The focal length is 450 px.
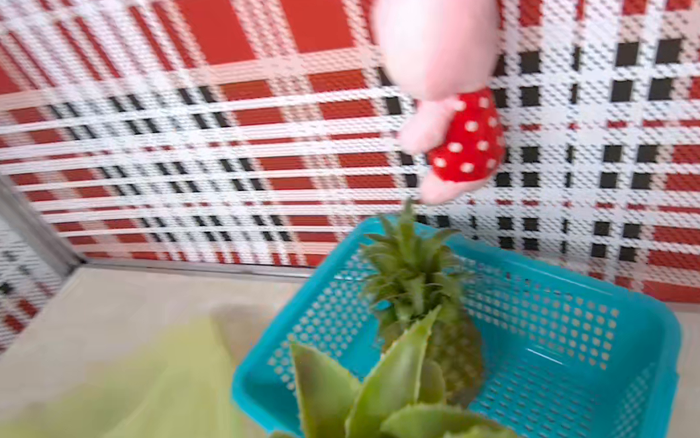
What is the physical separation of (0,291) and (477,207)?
814mm

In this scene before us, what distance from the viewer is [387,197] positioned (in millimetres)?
584

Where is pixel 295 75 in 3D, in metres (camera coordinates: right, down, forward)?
(-0.058, -0.146, 0.495)

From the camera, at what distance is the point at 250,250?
2.484 ft

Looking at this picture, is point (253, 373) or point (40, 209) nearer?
point (253, 373)

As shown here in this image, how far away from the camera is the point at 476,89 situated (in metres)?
0.340

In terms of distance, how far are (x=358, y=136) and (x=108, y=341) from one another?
0.489 metres

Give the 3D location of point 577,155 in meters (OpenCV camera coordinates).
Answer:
(0.240, -0.062, 0.450)

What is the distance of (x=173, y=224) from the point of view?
2.509 ft

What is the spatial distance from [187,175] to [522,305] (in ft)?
1.612

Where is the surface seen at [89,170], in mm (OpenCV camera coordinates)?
(-398, -69, 720)

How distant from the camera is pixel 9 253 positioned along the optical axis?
82.6 cm

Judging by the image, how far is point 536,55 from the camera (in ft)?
1.297

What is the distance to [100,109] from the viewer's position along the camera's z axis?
0.621 metres

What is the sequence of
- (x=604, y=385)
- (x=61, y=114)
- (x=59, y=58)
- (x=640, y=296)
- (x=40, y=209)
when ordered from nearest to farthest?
(x=640, y=296), (x=604, y=385), (x=59, y=58), (x=61, y=114), (x=40, y=209)

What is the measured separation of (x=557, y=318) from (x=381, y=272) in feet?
0.670

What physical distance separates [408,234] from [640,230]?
0.989 feet

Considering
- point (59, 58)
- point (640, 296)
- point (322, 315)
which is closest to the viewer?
point (640, 296)

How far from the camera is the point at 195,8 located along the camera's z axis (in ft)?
1.556

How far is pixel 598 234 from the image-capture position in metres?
0.508

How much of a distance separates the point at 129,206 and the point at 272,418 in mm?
495

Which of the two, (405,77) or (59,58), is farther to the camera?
(59,58)

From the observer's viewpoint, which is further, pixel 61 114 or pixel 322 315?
pixel 61 114
